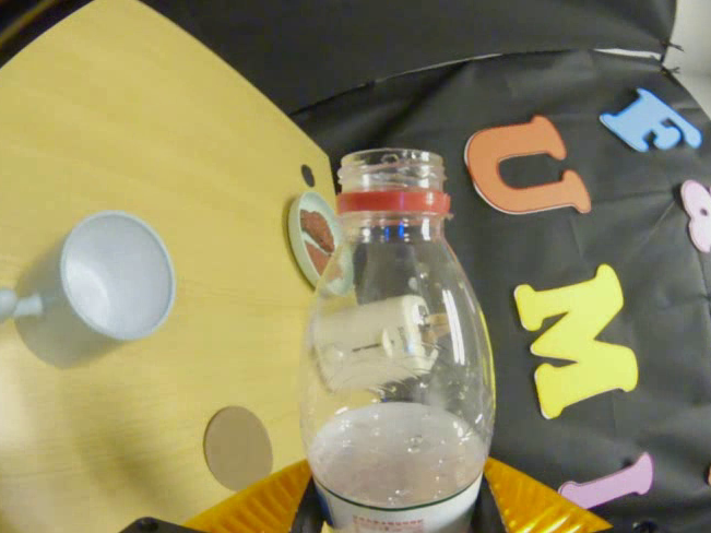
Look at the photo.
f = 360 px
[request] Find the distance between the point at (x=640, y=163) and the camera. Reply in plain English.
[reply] 30.2in from the camera.
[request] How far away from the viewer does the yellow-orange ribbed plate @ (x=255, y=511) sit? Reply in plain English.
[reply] 3.3in from the camera.
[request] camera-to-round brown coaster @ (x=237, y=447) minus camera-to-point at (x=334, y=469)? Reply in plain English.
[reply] That's about 9.3in.
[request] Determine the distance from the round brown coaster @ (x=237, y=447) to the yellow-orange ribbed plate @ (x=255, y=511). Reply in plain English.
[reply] roughly 11.5in
